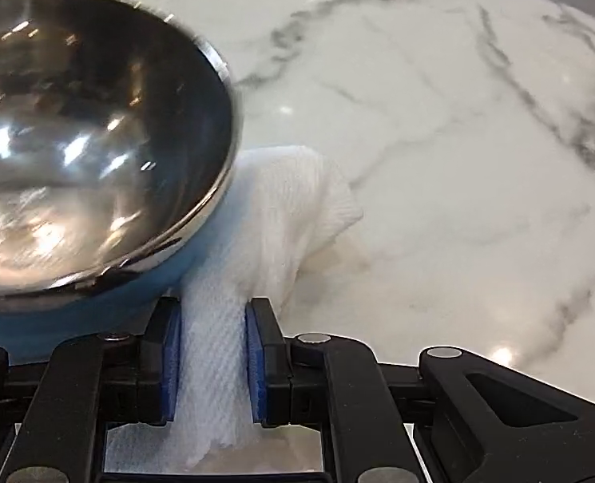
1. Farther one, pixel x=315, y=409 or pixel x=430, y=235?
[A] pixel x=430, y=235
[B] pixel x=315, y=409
A
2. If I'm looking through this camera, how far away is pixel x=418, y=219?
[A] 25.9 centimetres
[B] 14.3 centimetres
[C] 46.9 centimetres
A
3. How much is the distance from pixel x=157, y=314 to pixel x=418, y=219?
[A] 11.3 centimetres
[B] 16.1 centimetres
B
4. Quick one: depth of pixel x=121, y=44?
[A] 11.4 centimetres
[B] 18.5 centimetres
B
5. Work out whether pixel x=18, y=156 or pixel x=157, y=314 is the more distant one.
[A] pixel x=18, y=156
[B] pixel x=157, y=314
A
